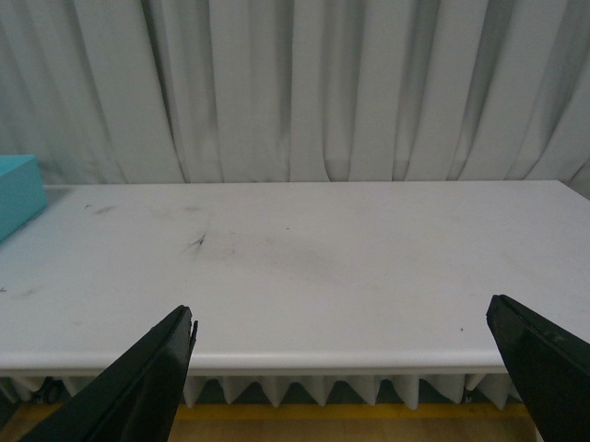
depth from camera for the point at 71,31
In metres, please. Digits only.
0.588
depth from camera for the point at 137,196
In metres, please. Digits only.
0.718
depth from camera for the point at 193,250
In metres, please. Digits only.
0.572
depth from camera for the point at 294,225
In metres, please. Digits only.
0.632
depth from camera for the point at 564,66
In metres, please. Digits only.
0.630
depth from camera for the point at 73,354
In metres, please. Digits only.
0.411
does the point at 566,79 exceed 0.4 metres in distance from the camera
yes
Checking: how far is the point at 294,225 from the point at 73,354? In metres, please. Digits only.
0.364
